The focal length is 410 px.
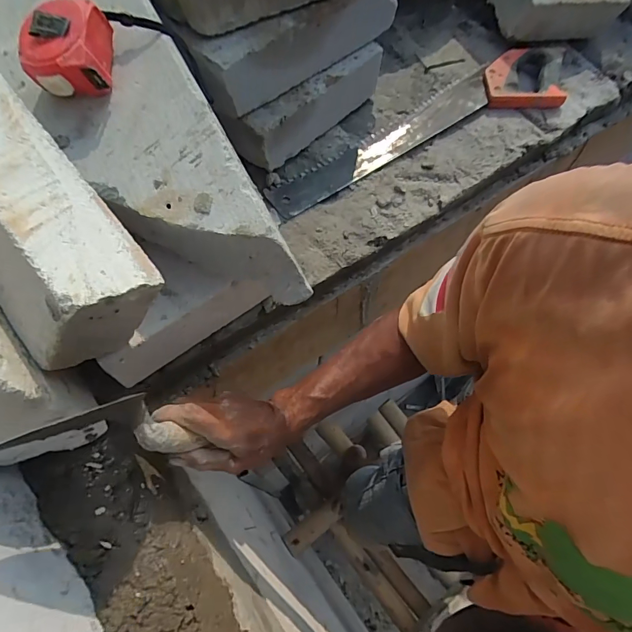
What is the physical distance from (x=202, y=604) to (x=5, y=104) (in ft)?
1.561

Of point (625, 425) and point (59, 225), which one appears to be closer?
point (625, 425)

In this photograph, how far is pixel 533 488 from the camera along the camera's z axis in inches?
11.30

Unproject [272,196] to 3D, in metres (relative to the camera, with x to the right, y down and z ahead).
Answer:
(-0.061, -0.169, 0.574)

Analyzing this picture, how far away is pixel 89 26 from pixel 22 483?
411 millimetres

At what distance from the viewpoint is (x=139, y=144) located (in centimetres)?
36.4

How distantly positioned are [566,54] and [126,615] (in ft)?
3.331

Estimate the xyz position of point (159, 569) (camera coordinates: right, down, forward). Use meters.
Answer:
(-0.140, 0.227, 0.364)

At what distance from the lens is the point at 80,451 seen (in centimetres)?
39.1

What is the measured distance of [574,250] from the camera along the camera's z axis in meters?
0.211

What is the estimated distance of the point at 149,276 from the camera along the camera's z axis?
31.3 centimetres

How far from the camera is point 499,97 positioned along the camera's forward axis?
677 mm

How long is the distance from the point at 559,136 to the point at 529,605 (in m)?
0.675

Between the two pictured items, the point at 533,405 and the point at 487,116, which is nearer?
the point at 533,405

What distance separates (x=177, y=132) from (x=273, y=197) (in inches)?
8.89

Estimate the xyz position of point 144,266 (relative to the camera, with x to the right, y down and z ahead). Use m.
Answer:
(-0.134, -0.038, 0.316)

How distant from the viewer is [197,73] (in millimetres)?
436

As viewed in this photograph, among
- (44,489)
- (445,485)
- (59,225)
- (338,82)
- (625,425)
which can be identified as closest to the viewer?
(625,425)

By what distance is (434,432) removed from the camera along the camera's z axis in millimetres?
530

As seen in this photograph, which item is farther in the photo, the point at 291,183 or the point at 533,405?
the point at 291,183

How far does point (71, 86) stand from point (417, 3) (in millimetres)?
702

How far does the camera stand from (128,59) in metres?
0.392

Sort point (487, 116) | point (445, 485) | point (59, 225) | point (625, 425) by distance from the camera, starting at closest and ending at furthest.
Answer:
point (625, 425) → point (59, 225) → point (445, 485) → point (487, 116)
